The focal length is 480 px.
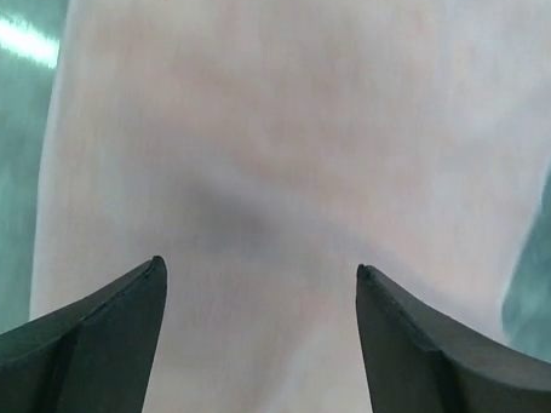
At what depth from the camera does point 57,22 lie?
0.22 metres

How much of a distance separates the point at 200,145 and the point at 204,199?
0.03m

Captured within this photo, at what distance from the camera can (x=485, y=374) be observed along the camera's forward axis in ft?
0.22

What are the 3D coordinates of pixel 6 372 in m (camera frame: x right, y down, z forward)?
(-0.038, 0.023, 0.065)

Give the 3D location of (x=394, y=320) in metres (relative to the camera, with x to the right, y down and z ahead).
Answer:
(0.026, 0.024, 0.101)

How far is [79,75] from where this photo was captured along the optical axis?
0.22 m

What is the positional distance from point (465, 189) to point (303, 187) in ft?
0.42

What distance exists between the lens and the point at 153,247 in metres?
0.25

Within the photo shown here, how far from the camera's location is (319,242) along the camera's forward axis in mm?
290

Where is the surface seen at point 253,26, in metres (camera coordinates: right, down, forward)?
(-0.011, -0.095, 0.251)

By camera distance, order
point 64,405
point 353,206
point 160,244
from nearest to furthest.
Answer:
point 64,405
point 160,244
point 353,206

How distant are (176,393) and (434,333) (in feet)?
0.73

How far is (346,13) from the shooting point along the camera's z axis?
0.888 ft

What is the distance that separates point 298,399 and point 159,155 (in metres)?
0.18

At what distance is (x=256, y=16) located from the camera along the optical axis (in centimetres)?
25.1

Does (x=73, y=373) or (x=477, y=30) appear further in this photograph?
(x=477, y=30)

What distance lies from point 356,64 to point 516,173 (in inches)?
6.33

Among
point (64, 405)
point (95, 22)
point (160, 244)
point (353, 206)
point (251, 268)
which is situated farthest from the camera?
point (353, 206)

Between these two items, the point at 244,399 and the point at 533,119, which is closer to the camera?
the point at 244,399

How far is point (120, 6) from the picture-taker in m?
0.22

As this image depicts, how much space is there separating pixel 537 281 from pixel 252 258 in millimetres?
258

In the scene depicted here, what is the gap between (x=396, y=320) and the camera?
0.10 metres

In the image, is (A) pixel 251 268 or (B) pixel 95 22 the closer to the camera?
(B) pixel 95 22
